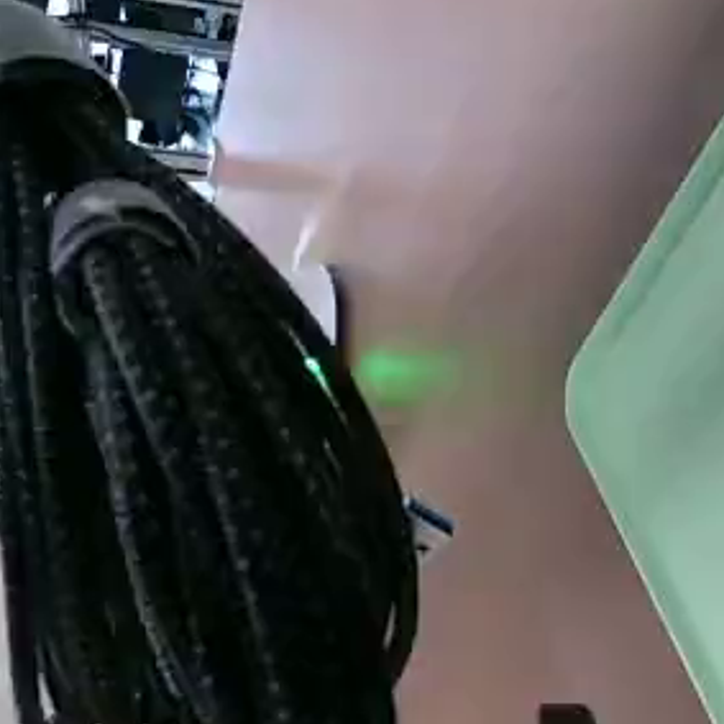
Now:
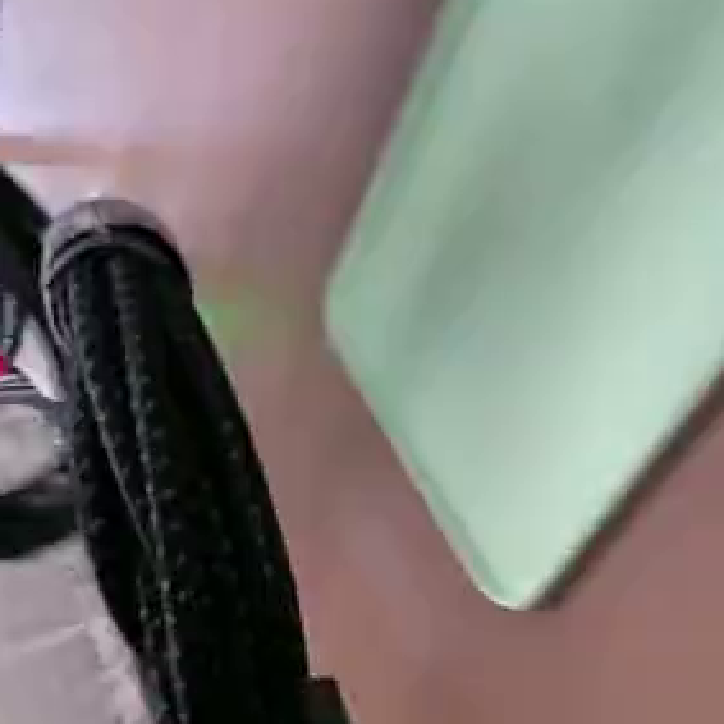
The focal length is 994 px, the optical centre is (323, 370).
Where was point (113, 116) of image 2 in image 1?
[342, 148]
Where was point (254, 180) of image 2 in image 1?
[491, 233]
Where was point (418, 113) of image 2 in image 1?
[708, 177]
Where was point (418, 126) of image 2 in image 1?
[706, 193]
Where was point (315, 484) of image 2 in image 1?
[527, 587]
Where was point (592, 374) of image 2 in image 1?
out of view
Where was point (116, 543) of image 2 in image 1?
on the gripper
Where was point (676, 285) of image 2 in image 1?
out of view
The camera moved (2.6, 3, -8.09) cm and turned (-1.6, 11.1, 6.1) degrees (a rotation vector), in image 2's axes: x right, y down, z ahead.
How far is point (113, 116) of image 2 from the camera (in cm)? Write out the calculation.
Same point in image 1: (342, 148)
Lens distortion: small
Corrected for the turn = (342, 148) rotated by (1.6, -11.1, -6.1) degrees = (121, 124)
Shift in x = 121 - 113 = 8 px, too small to triangulate
Estimated depth ~ 109.1 cm
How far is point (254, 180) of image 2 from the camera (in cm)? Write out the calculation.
Same point in image 1: (491, 233)
Lens distortion: small
Corrected for the turn = (491, 233) rotated by (1.6, -11.1, -6.1) degrees = (281, 200)
Shift in x = 281 - 254 = 27 px
Pixels from centre = 281 - 323 = -42 px
Depth = (focal length * move right - pixels from centre * move ahead) / shift = (994 * 2.6 - (-42) * (-8.09)) / 27 = (2584.4 - 339.78) / 27 = 2244.62 / 27 = 83.1 cm
